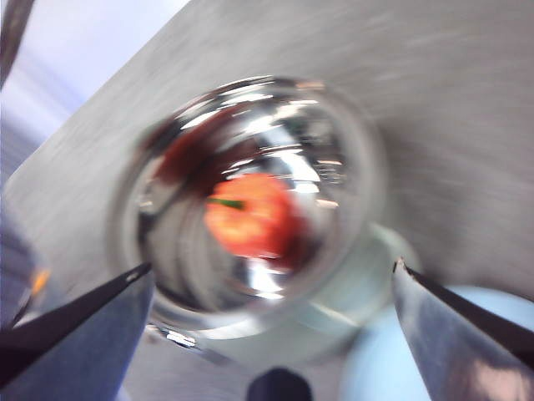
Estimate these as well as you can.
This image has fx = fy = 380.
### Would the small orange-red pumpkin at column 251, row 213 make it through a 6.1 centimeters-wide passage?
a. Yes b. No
b

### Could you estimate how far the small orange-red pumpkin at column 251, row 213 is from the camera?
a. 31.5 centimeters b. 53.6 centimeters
a

